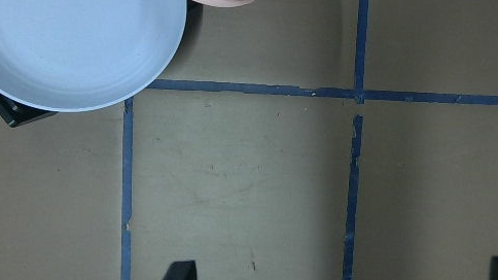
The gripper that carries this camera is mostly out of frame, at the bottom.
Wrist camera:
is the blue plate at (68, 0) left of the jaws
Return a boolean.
true
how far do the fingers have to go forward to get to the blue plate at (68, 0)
approx. 12.7 inches
